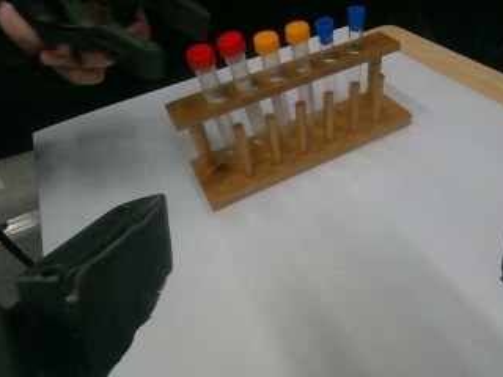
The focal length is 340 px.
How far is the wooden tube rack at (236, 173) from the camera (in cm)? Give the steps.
Actual size: about 19.6 cm
Opposite edges: (198, 154), (382, 74)
Apparent size = sqrt((382 - 198)^2 + (154 - 74)^2) = 201 px
Depth = focal length * actual size / apparent size = 340 * 19.6 / 201 = 33.2 cm
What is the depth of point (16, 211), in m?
1.255
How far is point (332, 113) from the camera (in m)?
0.330
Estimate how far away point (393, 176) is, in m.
0.338
